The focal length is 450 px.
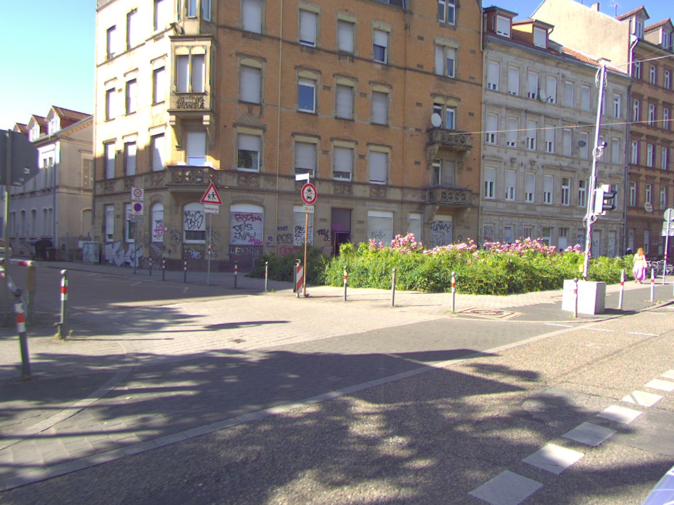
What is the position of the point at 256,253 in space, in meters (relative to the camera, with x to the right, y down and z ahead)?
(-4.12, 0.05, 23.03)

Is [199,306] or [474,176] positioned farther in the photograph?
[474,176]

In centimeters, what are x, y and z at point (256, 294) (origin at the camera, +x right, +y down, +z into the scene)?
(-238, 120, 1324)

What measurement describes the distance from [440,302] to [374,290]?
2949 mm

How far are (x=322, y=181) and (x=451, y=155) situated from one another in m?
8.99

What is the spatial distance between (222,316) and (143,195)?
14.0 m

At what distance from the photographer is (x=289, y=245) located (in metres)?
23.8

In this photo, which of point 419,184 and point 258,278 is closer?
point 258,278

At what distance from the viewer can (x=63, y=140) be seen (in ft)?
99.3

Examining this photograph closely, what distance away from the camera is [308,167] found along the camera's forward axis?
80.3 feet

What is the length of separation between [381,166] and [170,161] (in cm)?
1170

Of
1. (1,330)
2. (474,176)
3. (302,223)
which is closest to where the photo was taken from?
(1,330)

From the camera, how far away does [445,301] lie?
40.0 ft

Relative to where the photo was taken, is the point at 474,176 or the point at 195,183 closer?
the point at 195,183

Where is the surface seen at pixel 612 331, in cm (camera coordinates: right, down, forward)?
(507, 141, 859)

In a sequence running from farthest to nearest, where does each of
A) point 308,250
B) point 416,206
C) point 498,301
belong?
point 416,206 > point 308,250 > point 498,301

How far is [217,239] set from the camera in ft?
72.4

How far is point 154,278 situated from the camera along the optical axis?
18335 mm

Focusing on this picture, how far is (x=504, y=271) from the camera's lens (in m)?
15.0

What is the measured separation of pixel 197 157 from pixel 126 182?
216 inches

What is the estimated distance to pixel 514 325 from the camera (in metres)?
9.09

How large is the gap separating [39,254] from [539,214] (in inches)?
1360

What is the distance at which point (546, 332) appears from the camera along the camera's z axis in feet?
27.9
